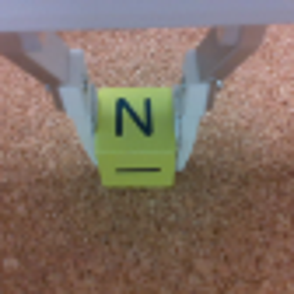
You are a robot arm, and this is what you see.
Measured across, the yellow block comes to 3.4 centimetres.
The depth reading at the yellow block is 16.3 centimetres.
